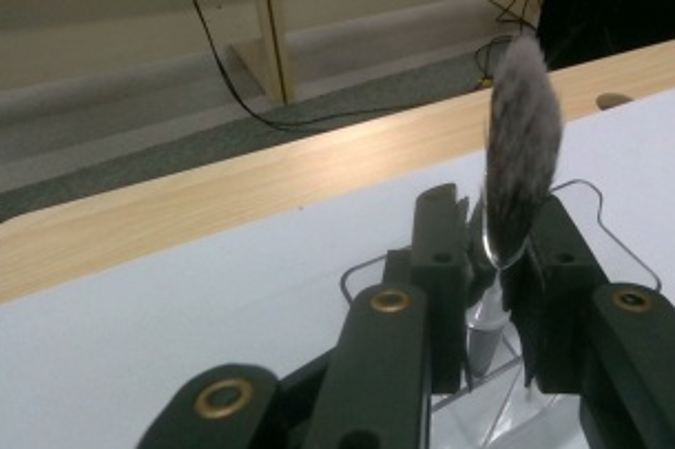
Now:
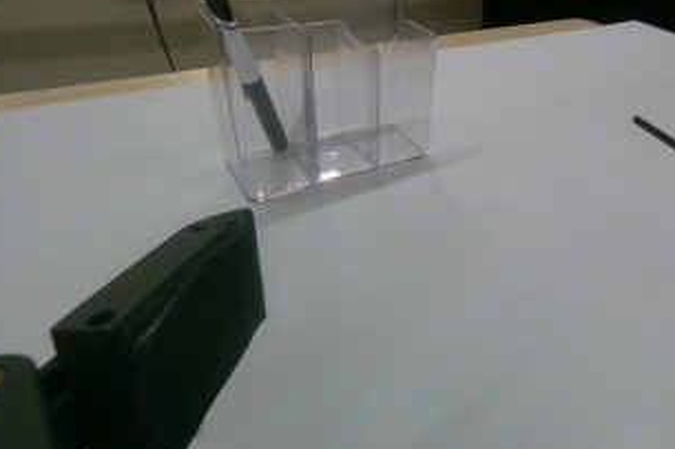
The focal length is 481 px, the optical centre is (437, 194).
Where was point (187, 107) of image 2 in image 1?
[284, 264]
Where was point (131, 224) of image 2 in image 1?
out of view
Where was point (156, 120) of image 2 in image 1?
[251, 296]
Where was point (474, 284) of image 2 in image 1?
out of view
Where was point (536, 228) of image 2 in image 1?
out of view
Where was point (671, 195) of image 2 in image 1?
out of view
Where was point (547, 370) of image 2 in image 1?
out of view
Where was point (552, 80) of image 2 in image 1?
out of view
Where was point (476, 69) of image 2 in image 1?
[615, 165]
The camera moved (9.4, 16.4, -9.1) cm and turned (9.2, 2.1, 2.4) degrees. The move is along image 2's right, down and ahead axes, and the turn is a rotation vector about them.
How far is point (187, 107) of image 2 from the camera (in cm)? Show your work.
In image 1: (284, 264)
Lens distortion: small
Corrected for the turn = (284, 264) rotated by (-9.2, -2.1, -2.4) degrees = (263, 354)
Disparity in y = 354 - 107 = 247 px
Pixels from centre = 354 - 194 = 160 px
Depth = (focal length * move down - pixels from centre * move ahead) / disparity = (481 * 16.4 - 160 * (-9.1)) / 247 = (7888.4 - (-1456)) / 247 = 9344.4 / 247 = 37.8 cm
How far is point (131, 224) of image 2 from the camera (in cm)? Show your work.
In image 1: out of view, so can't triangulate
Depth ≈ 25.9 cm
